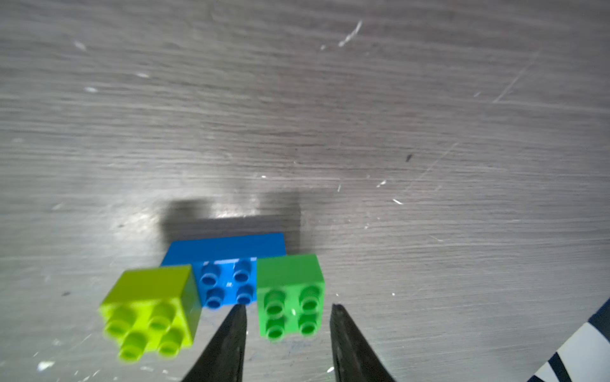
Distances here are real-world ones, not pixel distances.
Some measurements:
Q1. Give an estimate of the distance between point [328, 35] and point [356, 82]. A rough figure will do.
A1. 2 cm

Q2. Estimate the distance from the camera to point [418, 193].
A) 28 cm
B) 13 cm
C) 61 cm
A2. B

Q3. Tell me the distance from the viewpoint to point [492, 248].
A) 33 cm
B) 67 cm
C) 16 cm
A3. C

